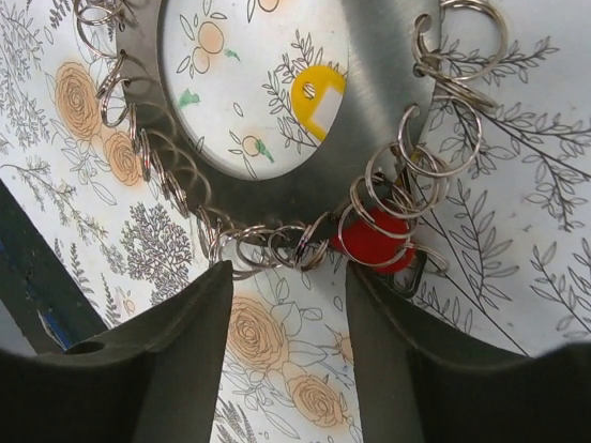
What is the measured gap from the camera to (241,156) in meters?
0.167

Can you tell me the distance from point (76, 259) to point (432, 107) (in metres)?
0.235

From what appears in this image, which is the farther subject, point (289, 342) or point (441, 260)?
point (289, 342)

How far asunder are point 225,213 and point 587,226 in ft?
0.414

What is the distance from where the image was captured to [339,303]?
0.163 metres

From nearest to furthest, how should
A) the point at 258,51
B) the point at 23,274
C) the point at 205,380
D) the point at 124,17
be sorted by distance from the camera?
the point at 205,380, the point at 258,51, the point at 124,17, the point at 23,274

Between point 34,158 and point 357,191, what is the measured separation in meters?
0.218

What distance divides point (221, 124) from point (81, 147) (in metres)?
0.103

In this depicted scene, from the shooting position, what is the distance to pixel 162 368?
0.234 feet

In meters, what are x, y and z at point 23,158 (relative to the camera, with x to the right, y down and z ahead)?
(-0.173, -0.040, 0.263)

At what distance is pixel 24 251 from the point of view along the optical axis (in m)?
0.309

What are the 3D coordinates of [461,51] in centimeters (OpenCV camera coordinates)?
(4.5, -4.6, 11.4)

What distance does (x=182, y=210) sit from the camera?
0.638 ft

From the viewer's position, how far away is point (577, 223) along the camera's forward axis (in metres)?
0.112

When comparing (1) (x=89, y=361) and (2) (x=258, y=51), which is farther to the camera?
(2) (x=258, y=51)

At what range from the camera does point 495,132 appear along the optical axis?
0.116m

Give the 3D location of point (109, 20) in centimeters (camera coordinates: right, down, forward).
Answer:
(-8.2, -8.9, 18.3)

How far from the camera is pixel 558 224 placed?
0.376 feet

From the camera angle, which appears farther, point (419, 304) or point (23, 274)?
point (23, 274)

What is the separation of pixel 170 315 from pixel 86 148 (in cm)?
16.4

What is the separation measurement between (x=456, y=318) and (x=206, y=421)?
0.277ft

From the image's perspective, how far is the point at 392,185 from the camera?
0.425 ft

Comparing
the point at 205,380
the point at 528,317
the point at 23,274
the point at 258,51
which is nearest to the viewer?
the point at 205,380
